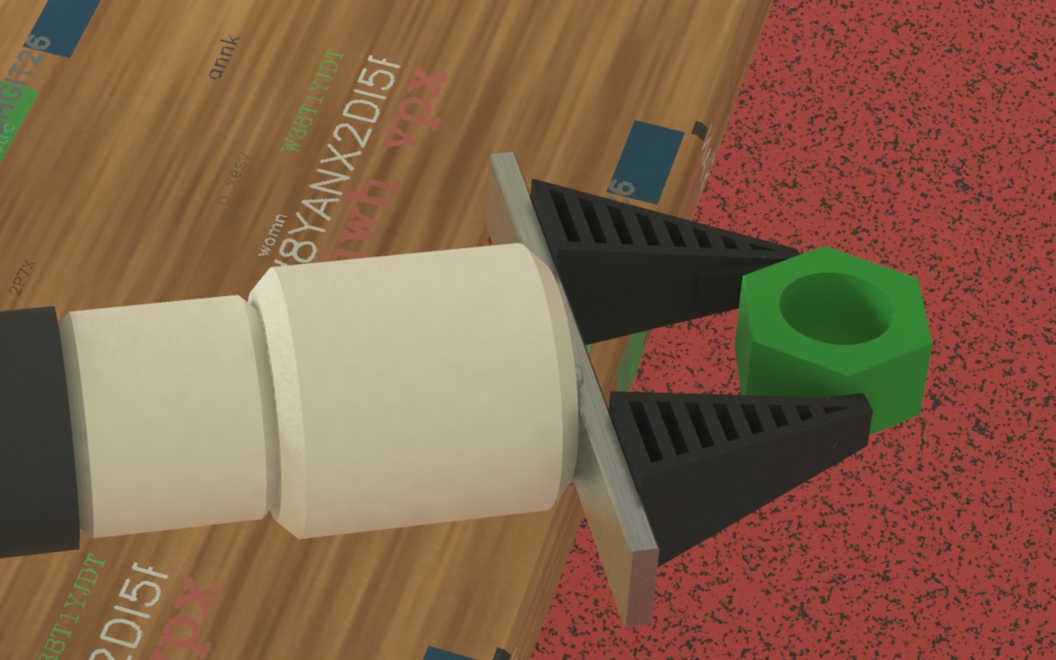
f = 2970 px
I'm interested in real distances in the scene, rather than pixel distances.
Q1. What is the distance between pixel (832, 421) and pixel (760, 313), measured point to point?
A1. About 3.3 centimeters.

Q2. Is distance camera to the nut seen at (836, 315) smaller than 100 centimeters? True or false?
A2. true

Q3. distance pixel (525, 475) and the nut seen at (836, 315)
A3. Roughly 8.8 centimeters.

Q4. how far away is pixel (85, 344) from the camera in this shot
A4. I'd estimate 59.6 centimeters.

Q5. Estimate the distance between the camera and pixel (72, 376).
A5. The depth is 59.3 centimeters.

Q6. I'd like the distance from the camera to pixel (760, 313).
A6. It's roughly 63.5 centimeters from the lens.

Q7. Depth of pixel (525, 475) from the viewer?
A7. Roughly 60.9 centimeters from the viewpoint.

